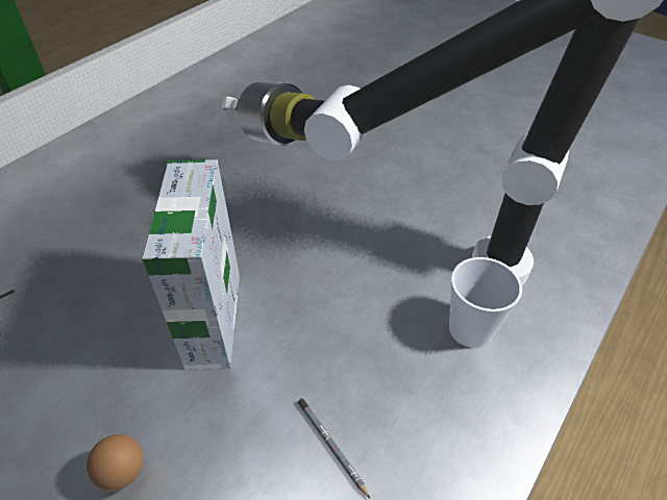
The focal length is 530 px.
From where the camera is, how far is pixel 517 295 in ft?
2.131

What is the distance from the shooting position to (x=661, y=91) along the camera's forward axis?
3.756 feet

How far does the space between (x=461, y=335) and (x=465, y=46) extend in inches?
13.99

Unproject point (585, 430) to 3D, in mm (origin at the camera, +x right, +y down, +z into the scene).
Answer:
(699, 502, 1483)

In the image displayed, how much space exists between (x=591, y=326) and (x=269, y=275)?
0.457m

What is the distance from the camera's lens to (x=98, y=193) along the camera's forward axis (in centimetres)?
91.0

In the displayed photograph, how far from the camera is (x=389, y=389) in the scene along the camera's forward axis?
666 millimetres

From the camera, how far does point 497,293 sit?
2.296 ft

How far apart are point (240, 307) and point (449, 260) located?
1.050ft

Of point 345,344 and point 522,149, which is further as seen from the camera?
point 345,344

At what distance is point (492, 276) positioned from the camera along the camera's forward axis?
0.693 meters

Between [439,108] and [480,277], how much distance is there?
510 millimetres

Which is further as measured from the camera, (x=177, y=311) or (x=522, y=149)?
(x=522, y=149)

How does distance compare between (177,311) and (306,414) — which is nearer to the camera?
(177,311)

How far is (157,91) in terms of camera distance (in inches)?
44.54

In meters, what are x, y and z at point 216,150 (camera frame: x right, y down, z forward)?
(-0.218, -0.185, 0.993)

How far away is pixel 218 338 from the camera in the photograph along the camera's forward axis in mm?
632
